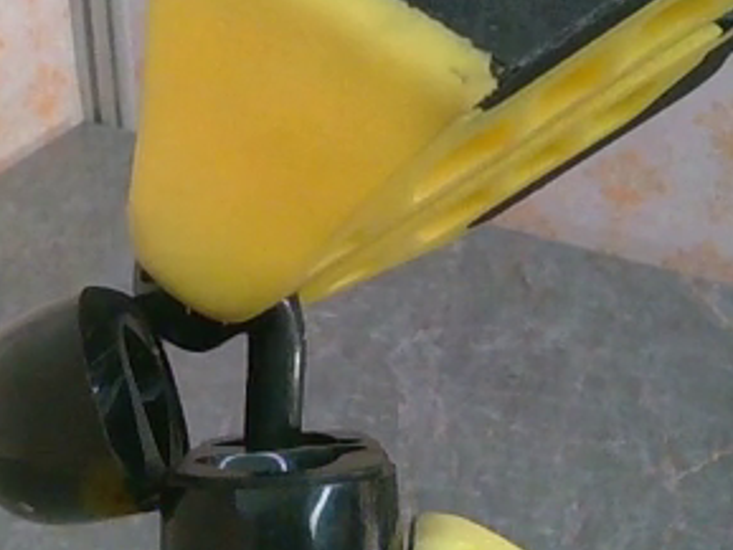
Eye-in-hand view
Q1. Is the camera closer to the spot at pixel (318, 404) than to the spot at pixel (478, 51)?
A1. no

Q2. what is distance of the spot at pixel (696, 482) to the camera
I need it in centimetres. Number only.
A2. 57.2

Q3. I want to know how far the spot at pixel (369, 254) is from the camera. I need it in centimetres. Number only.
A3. 10.6

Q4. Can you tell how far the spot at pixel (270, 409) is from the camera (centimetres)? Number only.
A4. 10.0

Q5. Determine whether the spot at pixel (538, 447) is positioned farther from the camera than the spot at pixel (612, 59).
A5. yes

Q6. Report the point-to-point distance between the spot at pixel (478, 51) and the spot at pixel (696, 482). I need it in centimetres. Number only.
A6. 53.9

